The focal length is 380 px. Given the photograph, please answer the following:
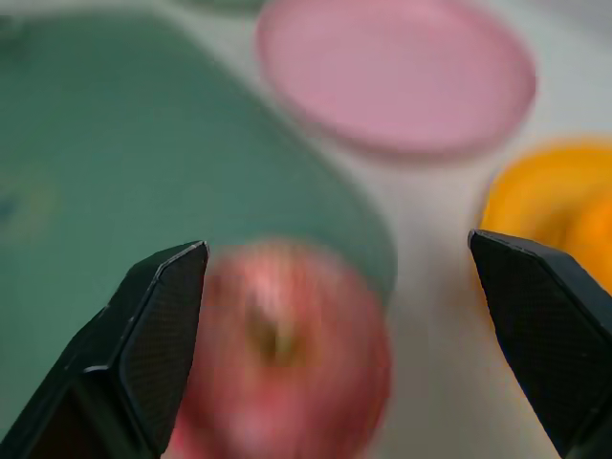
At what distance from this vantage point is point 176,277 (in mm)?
78

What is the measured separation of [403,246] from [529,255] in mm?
118

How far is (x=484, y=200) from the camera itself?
213mm

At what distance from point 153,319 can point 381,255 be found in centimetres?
13.9

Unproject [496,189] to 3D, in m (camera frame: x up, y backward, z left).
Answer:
(0.022, -0.205, -0.107)

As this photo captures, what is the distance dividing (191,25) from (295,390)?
28.4cm

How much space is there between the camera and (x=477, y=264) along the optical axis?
0.320 ft

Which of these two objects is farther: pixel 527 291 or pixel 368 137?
pixel 368 137

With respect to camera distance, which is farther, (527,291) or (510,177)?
(510,177)

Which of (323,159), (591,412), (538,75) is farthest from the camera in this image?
(538,75)

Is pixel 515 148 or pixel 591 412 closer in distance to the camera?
pixel 591 412

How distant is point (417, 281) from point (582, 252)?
67mm

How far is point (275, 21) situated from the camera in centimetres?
27.9

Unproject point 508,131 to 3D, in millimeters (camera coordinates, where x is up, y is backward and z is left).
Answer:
(63, -240, -133)

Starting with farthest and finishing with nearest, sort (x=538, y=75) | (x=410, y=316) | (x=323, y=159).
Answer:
(x=538, y=75), (x=323, y=159), (x=410, y=316)

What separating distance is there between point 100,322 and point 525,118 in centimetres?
28.3

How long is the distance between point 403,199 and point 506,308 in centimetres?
13.2

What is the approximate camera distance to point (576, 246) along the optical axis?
0.498ft

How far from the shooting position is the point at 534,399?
0.074m

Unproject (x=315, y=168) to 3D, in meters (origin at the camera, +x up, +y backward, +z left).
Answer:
(0.035, -0.219, -0.008)

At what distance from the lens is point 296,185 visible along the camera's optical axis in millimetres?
211

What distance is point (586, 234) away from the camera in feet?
0.493

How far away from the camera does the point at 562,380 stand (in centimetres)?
6.6
